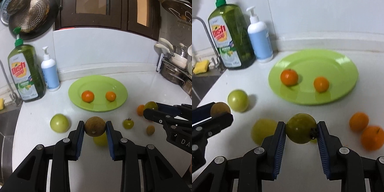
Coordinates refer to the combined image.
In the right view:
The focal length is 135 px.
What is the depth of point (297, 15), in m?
0.393
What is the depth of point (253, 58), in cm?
44.1
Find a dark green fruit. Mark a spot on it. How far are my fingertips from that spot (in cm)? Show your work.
Where the fingertips would meet: at (302, 125), depth ~ 12.9 cm
Dark green fruit: at (301, 128), depth ~ 11.0 cm
Forward = object depth - fingertip depth = 11.0 - 12.9 = -1.9 cm
Right of the fingertips ~ -0.1 cm
Down from the fingertips ~ -0.3 cm
Straight-line distance = sqrt(forward**2 + right**2 + down**2) = sqrt((-1.9)**2 + (-0.1)**2 + (-0.3)**2) = 1.9 cm
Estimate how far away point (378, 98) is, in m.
0.261
